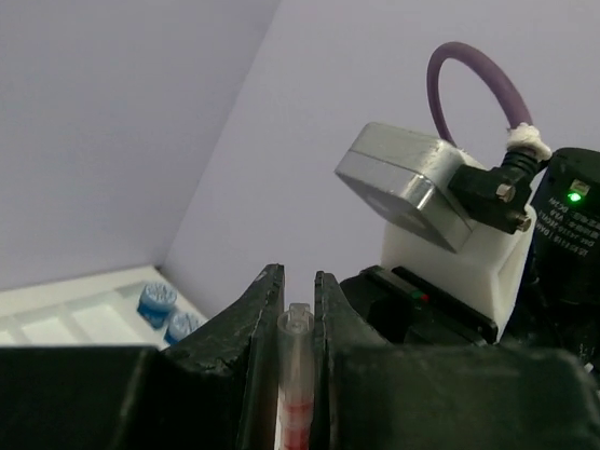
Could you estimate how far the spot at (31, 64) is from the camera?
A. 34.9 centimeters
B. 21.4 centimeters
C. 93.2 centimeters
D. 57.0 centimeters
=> D. 57.0 centimeters
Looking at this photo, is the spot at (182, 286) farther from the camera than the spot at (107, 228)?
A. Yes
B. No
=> A. Yes
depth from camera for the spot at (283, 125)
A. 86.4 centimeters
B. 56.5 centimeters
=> A. 86.4 centimeters
